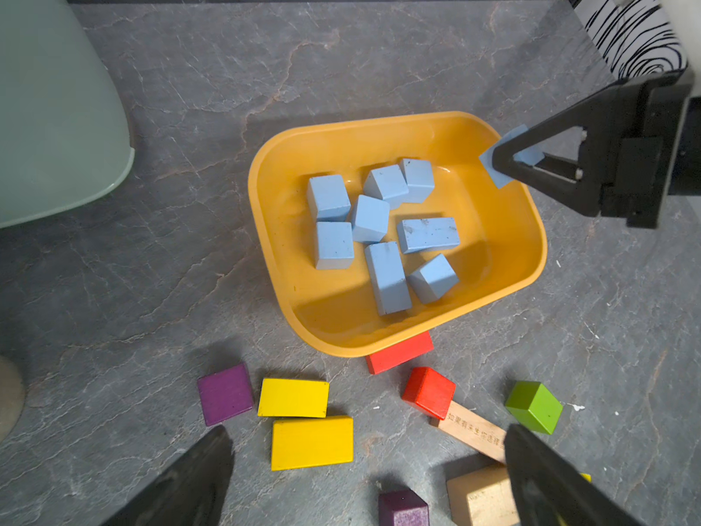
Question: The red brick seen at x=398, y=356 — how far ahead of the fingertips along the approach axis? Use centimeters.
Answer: Approx. 13.0 cm.

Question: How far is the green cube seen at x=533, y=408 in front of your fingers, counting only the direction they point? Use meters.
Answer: Roughly 0.116 m.

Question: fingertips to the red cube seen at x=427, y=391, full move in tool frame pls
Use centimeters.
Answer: In the end effector's own frame, reaching the red cube seen at x=427, y=391 takes a move of 4.8 cm to the right, 10.2 cm down and 10.5 cm forward.

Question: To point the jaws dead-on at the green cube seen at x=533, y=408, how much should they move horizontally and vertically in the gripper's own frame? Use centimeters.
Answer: To line the gripper up with the green cube seen at x=533, y=408 in its own frame, it should move 14.7 cm to the right and 13.6 cm down.

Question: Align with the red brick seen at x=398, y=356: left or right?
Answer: I'm going with right.

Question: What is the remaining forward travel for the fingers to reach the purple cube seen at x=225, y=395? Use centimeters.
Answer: Roughly 7.4 cm.

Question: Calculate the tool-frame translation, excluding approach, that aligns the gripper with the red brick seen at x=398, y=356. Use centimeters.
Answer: The in-plane displacement from the gripper axis to the red brick seen at x=398, y=356 amounts to 2.6 cm to the right and 9.1 cm down.

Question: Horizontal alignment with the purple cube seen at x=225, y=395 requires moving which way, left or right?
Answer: I'd say left.

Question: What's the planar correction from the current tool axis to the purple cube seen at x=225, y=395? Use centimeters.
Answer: Move 9.3 cm to the left and 7.1 cm down.

